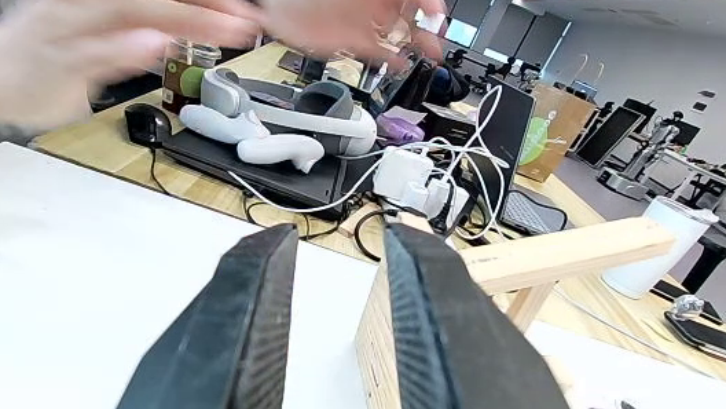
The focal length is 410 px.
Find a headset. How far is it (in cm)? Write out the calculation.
Pixel: (333, 105)
Opposite edges: (208, 71), (375, 134)
Apparent size = √((375 - 208)² + (134 - 71)²) = 178 px
Actual size ≈ 29.8 cm
Depth = focal length · actual size / apparent size = 410 · 29.8 / 178 = 68.6 cm
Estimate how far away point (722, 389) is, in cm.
58.5
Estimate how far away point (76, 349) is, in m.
0.30
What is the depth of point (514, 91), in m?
0.79
